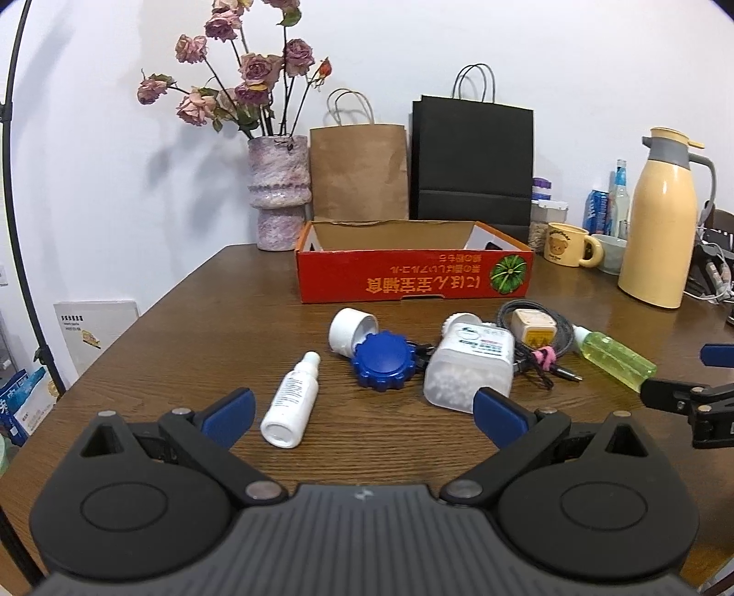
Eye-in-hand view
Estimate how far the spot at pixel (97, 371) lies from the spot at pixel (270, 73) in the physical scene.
about 0.529m
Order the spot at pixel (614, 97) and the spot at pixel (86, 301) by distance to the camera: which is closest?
the spot at pixel (614, 97)
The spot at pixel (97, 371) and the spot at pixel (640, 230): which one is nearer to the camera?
the spot at pixel (97, 371)
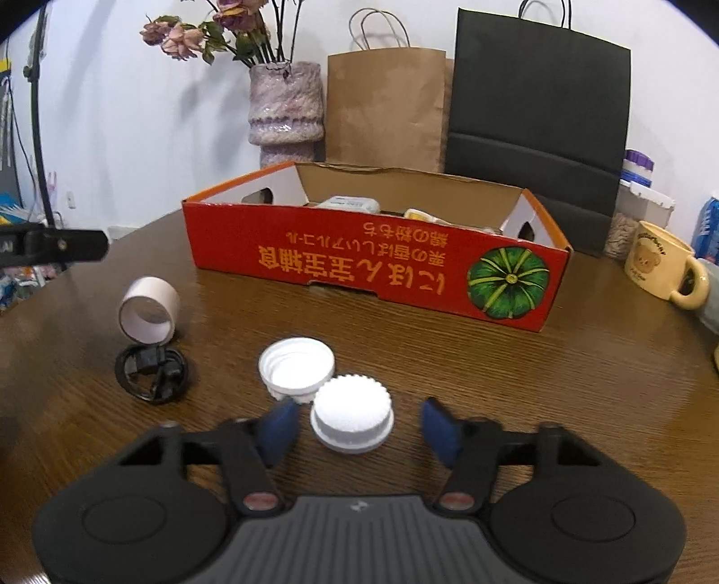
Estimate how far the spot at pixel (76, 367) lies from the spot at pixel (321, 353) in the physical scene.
about 0.194m
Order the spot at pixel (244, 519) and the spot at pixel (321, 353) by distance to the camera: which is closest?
the spot at pixel (244, 519)
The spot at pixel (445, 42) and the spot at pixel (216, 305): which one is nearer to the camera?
the spot at pixel (216, 305)
